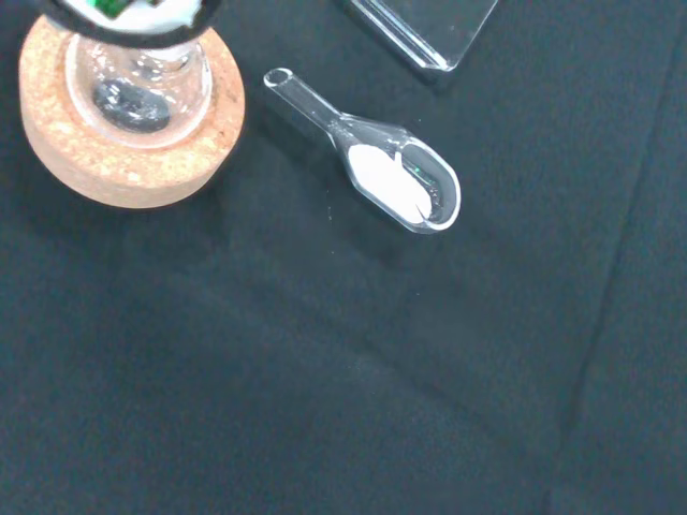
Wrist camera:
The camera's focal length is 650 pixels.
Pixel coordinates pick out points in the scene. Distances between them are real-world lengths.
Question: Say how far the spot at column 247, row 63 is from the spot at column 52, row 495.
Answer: around 19.0 centimeters

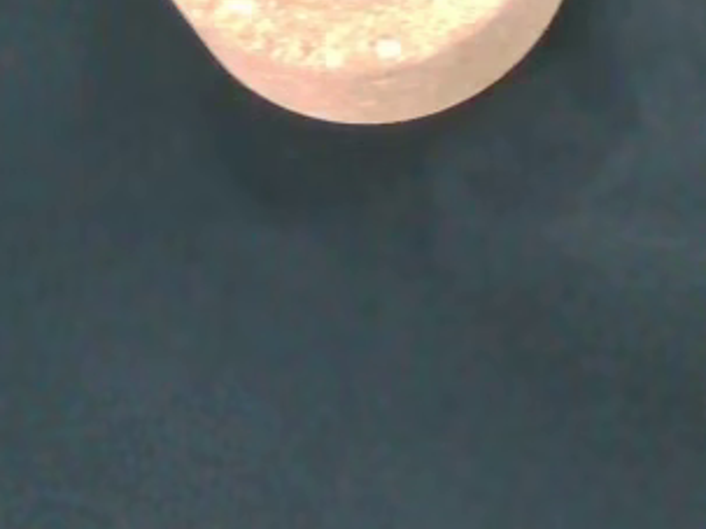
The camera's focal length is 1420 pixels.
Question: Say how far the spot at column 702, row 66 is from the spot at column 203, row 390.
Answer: around 10.9 centimeters

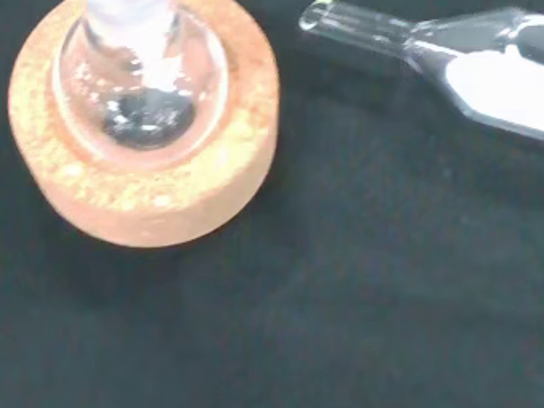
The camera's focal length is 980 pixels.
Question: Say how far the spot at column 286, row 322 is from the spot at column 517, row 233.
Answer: around 7.5 centimeters

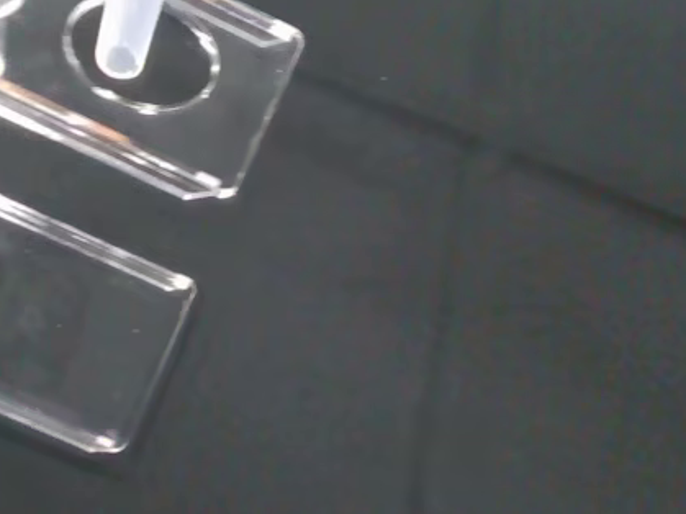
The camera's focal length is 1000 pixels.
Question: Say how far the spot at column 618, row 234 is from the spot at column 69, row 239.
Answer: around 32.1 centimeters

